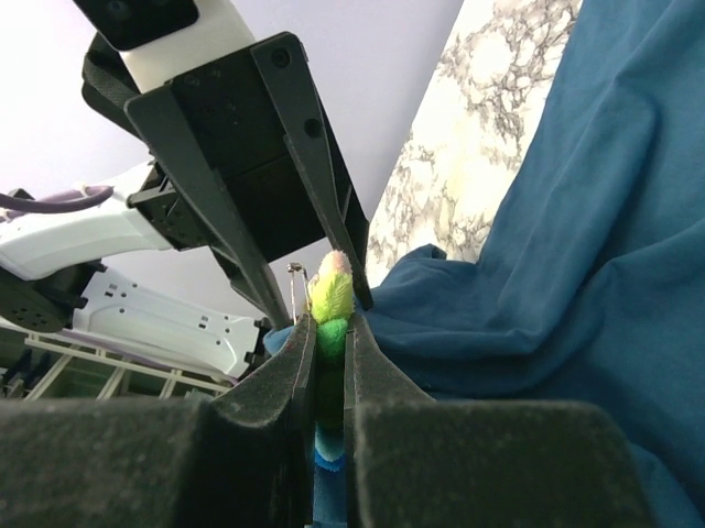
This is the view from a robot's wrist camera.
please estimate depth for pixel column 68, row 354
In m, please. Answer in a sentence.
The z-distance from the camera to pixel column 68, row 354 is 2.493 meters.
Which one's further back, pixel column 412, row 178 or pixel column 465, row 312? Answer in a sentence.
Of pixel column 412, row 178 and pixel column 465, row 312, the more distant from the viewpoint is pixel column 412, row 178.
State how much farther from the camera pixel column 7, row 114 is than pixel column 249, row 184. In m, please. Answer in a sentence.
The difference in camera distance, pixel column 7, row 114 minus pixel column 249, row 184, is 0.433 meters.
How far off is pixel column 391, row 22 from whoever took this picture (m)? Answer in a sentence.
Along the camera's viewing axis, pixel column 391, row 22 is 0.657 meters out.
